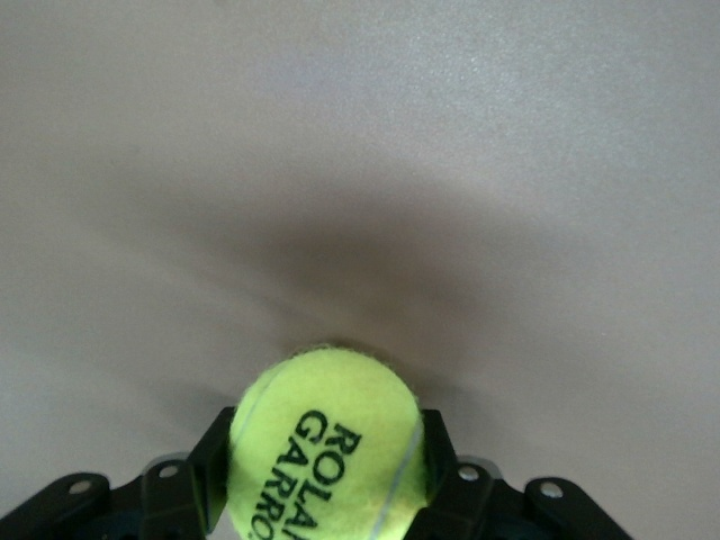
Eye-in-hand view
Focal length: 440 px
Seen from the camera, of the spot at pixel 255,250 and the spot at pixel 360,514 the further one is the spot at pixel 255,250.
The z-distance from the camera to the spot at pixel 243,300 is 16 cm.
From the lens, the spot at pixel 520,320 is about 15 cm away.
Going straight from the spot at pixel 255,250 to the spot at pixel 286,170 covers 3 cm.
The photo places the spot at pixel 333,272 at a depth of 16 cm.
